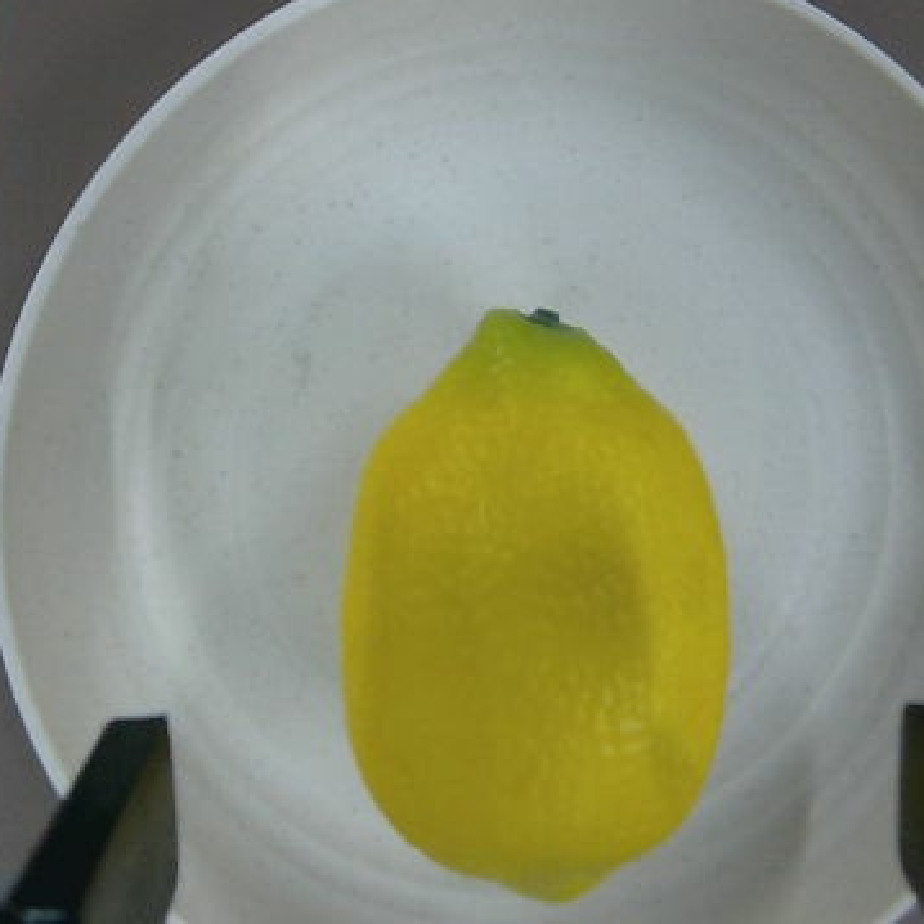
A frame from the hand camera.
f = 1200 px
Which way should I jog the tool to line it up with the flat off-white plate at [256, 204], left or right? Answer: left
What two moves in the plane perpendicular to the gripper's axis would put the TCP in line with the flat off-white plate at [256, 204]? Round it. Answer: 5 centimetres left, 7 centimetres up
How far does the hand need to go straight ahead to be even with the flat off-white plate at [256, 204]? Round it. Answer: 7 centimetres
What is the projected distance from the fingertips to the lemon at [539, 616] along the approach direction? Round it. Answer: 1 centimetre
